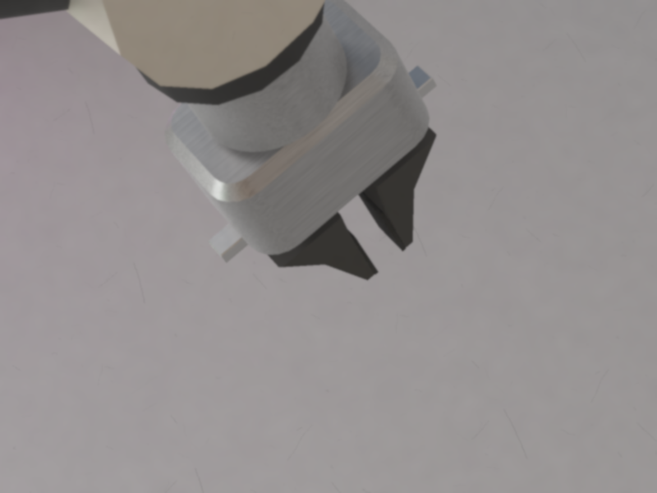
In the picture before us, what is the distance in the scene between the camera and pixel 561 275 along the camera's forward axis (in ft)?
7.07

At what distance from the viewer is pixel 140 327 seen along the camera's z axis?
207.1cm

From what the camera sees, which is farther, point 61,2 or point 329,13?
point 329,13

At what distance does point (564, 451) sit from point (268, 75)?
1409mm

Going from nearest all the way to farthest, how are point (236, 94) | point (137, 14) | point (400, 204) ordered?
point (137, 14)
point (236, 94)
point (400, 204)

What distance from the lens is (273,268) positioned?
2.16 m

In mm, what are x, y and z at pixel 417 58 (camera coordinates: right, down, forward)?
(126, -266, 2514)

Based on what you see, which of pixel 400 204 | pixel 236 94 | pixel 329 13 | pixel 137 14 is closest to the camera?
pixel 137 14

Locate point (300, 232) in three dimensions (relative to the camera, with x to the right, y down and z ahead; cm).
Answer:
(-1.0, -0.5, 64.5)

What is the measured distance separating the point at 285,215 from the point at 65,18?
78.92 inches

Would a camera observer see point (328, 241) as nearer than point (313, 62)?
No

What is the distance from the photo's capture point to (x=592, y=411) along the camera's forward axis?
1978 millimetres

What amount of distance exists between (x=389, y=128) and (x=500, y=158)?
1.71m

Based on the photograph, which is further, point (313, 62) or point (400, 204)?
point (400, 204)

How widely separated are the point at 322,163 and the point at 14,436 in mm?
1368

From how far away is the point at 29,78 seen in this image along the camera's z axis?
2460 mm

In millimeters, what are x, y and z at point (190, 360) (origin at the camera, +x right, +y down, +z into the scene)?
(-158, 130, 2030)

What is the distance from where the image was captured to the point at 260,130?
0.61 m

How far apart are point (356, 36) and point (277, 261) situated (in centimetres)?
9.0

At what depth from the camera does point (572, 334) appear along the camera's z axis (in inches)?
81.67

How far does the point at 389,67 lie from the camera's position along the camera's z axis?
2.047 feet

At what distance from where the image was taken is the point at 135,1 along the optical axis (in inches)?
19.68
